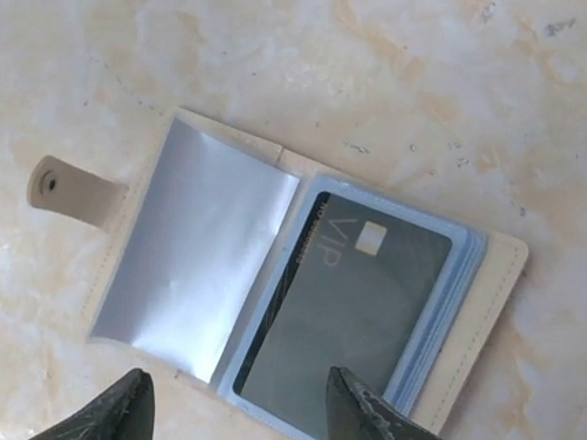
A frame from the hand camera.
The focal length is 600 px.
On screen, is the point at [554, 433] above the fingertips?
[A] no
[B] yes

A

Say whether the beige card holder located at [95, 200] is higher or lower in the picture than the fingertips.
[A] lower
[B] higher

B

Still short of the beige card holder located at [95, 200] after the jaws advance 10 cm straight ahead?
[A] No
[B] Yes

B

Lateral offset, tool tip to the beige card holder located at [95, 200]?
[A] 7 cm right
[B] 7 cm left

B

